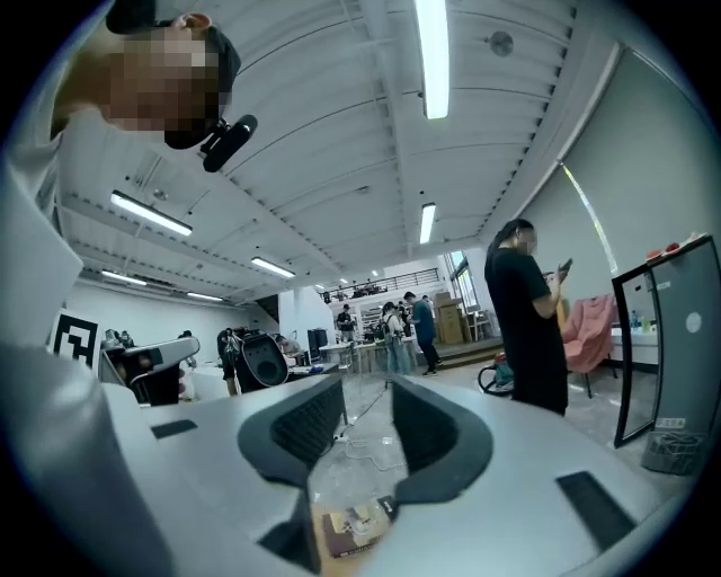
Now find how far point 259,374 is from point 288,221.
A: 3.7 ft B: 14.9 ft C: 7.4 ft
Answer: C
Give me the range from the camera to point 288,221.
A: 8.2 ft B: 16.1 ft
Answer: A
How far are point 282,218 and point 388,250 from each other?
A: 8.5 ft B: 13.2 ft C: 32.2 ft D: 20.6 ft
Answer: A
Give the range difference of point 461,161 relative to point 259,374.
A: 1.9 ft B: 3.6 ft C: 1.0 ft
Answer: A
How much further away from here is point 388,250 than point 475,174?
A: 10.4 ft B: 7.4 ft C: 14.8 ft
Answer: B
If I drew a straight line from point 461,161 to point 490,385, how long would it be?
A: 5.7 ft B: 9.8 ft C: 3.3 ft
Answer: B
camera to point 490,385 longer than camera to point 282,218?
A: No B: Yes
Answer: A
